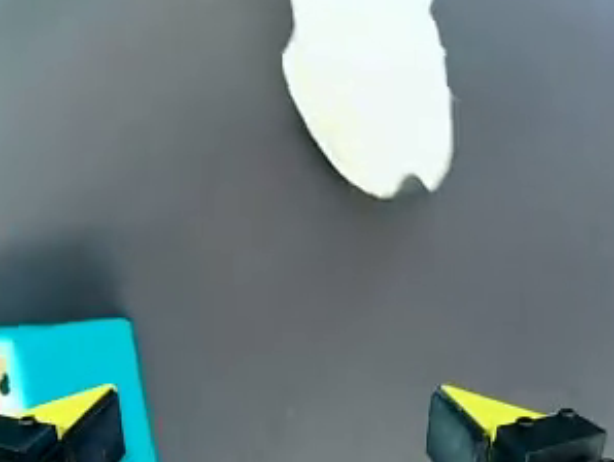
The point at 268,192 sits 0.32 m from the camera.
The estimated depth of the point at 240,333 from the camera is 0.31 m.
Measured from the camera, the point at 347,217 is 0.31 m away.
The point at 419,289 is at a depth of 0.31 m.
